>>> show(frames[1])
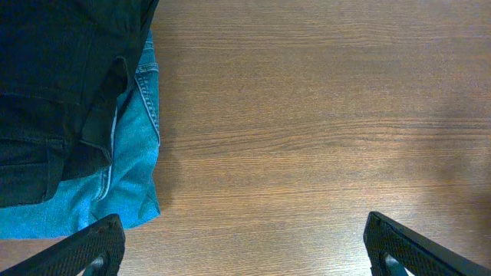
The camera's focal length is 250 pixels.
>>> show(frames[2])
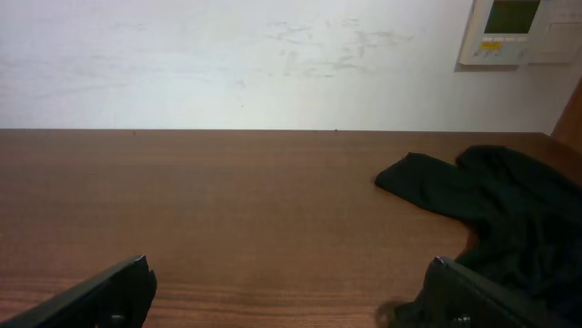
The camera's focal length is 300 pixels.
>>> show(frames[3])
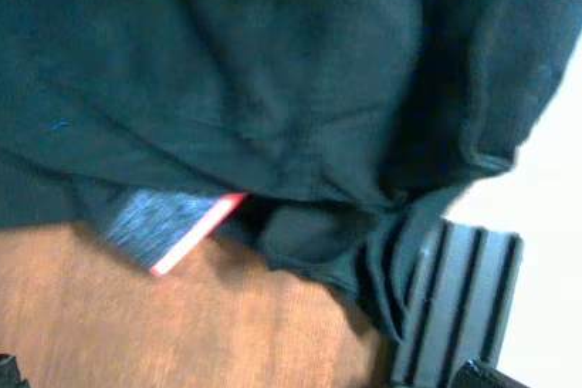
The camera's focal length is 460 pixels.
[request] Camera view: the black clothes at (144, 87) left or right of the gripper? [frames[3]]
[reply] Left
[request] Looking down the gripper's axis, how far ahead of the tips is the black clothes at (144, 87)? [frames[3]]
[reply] 194 mm
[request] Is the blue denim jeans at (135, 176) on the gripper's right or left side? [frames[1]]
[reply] Left
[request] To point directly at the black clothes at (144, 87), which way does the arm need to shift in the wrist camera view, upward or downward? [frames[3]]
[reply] Up
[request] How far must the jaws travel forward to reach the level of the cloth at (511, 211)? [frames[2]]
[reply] 241 mm
